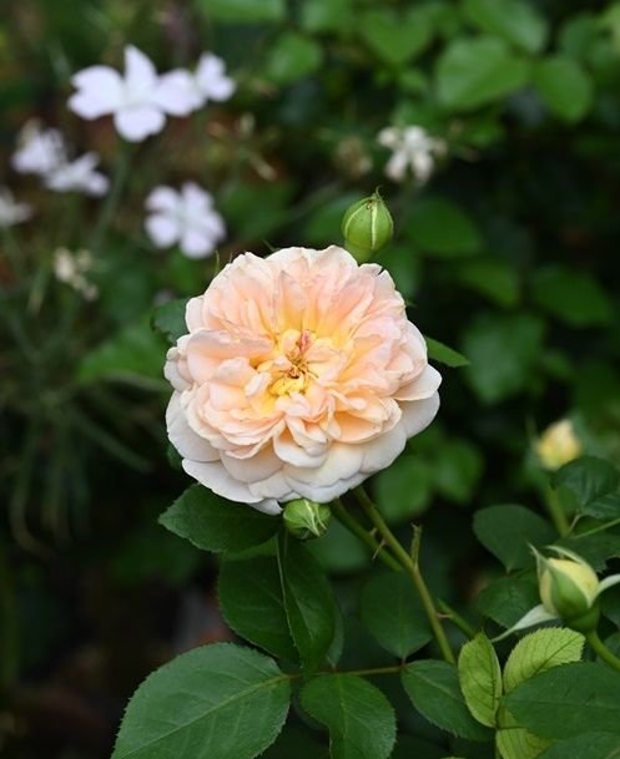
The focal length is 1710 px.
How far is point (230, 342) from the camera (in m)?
0.544
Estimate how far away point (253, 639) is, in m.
0.569
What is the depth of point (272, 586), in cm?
57.9
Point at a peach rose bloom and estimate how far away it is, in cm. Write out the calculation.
Pixel: (297, 378)
Edge pixels: (182, 455), (402, 303)
Span in the image = √((402 − 182)² + (455 − 303)²) = 267 px
True span ≈ 8.6 cm
Distance from the camera = focal length × true span / span in the image = 1710 × 8.6 / 267 = 55.1 cm
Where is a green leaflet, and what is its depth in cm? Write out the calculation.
Pixel: (217, 521)
Edge pixels: (165, 511), (275, 532)
Span in the image = √((275 − 165)² + (532 − 511)²) = 112 px
True span ≈ 3.6 cm
Distance from the camera = focal length × true span / span in the image = 1710 × 3.6 / 112 = 55.0 cm
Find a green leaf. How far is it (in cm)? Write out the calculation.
Pixel: (306, 602)
Edge pixels: (293, 540), (318, 664)
Span in the image = √((318 − 293)² + (664 − 540)²) = 126 px
True span ≈ 4.2 cm
Distance from the camera = focal length × true span / span in the image = 1710 × 4.2 / 126 = 57.0 cm
